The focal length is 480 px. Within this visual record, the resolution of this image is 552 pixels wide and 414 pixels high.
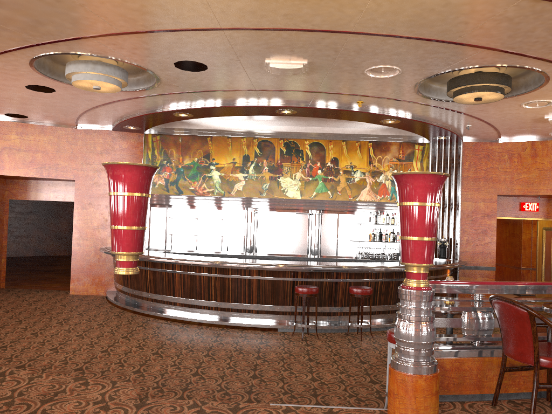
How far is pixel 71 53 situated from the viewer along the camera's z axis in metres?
5.68

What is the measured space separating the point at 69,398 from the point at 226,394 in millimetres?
1680

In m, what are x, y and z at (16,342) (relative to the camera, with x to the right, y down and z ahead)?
(-3.36, 1.67, 6.20)

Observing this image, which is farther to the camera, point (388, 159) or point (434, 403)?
point (388, 159)

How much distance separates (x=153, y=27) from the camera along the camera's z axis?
4.85 m

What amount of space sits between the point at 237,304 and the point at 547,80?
5.35 metres

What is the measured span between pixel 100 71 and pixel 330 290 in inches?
181

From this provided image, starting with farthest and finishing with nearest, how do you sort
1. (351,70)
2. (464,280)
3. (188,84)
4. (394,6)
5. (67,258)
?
(67,258), (464,280), (188,84), (351,70), (394,6)

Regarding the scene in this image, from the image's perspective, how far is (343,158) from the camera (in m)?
10.5

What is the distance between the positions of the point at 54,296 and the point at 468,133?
29.7 ft

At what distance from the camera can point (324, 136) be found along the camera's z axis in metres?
10.4

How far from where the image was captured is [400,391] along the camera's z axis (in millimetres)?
3111

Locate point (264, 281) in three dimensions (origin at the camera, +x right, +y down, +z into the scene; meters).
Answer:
(-0.18, 1.07, 7.51)

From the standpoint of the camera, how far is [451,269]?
28.8ft

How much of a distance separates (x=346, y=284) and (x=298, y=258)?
2.63 metres

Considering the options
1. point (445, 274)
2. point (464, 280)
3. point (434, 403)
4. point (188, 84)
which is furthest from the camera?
point (464, 280)

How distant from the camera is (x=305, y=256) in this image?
10486 millimetres

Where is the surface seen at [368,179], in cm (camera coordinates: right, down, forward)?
(203, -75, 1044)

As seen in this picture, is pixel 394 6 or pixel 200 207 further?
pixel 200 207

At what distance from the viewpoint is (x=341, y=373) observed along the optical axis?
5374 millimetres

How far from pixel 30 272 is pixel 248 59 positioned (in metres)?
11.7

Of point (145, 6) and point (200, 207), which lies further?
point (200, 207)

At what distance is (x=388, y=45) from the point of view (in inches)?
201
